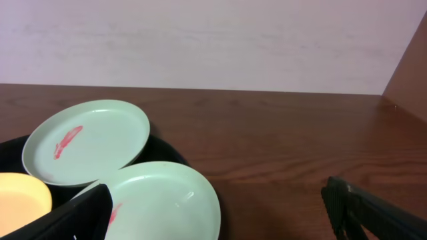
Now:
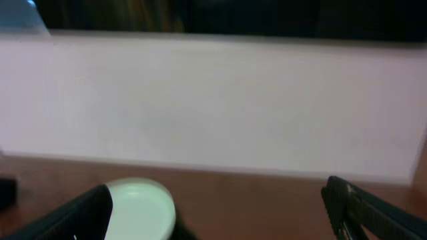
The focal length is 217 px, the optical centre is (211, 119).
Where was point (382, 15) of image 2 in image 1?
out of view
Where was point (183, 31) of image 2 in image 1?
out of view
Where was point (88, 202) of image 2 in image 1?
on the gripper
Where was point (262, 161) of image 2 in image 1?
[243, 75]
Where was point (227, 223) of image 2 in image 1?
[206, 133]
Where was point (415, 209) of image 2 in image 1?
[385, 114]
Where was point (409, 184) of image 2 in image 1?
[381, 94]
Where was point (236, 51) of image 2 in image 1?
out of view
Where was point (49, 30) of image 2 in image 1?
out of view
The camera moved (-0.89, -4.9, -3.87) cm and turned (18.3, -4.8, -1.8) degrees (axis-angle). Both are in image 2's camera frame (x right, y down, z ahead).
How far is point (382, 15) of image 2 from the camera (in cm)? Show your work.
In image 1: out of view, so can't triangulate
Depth: about 54.6 cm
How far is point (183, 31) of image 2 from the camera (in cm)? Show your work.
In image 1: out of view, so can't triangulate
Depth: about 57.3 cm
